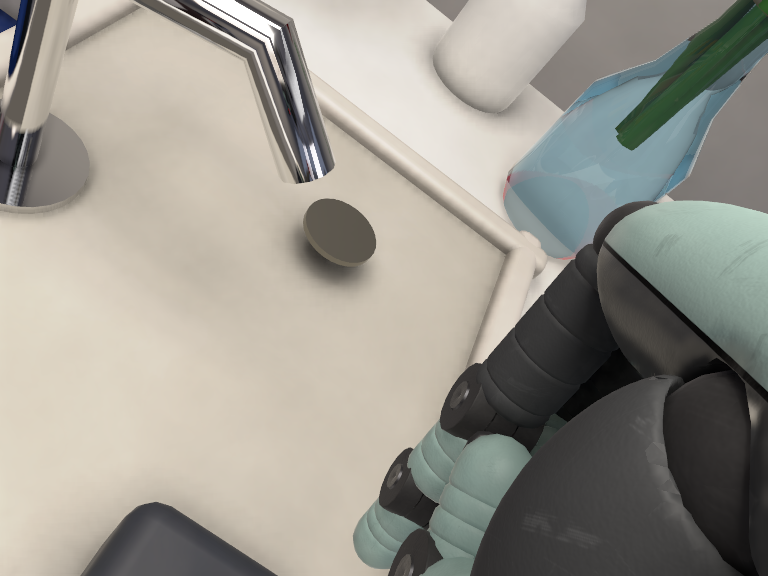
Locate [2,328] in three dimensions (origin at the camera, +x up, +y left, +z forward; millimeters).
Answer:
(-23, 213, 399)

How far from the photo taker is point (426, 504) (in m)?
0.150

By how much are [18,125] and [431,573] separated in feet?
1.337

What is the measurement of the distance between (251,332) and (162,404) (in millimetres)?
83

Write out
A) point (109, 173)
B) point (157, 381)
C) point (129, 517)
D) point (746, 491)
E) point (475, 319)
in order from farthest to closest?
point (475, 319), point (109, 173), point (157, 381), point (129, 517), point (746, 491)

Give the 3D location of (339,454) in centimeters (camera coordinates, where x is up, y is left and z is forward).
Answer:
(-10.9, 2.9, 46.8)

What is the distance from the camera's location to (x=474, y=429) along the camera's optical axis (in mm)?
140

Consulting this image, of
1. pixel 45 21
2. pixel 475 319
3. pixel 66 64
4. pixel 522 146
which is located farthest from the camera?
pixel 522 146

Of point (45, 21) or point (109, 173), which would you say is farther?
point (109, 173)

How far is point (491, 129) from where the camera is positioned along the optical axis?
33.13 inches

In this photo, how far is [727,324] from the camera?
0.077 meters

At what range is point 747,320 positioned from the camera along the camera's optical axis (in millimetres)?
75

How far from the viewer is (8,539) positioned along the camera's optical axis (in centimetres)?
34.6

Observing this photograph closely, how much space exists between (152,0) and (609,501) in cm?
33.5

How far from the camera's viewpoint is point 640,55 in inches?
51.08

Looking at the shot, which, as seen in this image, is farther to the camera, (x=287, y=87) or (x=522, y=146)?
(x=522, y=146)

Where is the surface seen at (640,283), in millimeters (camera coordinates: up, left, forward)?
(1, -35, 97)

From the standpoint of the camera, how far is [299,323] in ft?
1.673

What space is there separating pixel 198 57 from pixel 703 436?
0.610 m

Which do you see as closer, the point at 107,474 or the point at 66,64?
the point at 107,474

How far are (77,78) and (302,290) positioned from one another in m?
0.228

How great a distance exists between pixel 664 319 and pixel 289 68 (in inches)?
11.37

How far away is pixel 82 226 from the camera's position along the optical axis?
0.461 metres
